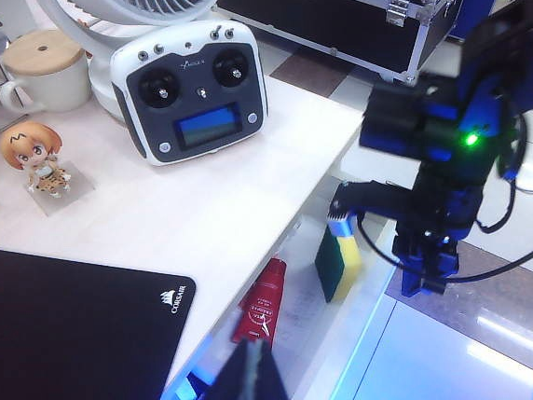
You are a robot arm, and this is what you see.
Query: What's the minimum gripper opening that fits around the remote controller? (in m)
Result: 0.175m
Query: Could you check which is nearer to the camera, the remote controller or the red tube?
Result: the remote controller
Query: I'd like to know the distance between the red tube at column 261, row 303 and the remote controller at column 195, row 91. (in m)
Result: 0.292m
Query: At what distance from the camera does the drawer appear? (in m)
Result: 0.460m
